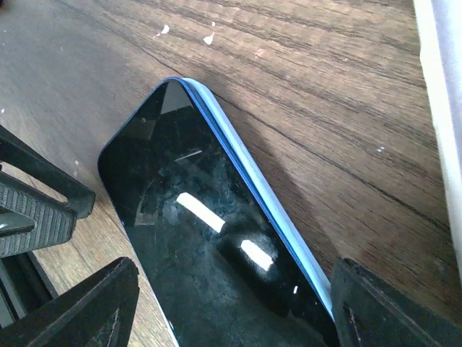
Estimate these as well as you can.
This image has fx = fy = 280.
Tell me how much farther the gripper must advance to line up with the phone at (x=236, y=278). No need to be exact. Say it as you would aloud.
One centimetre.

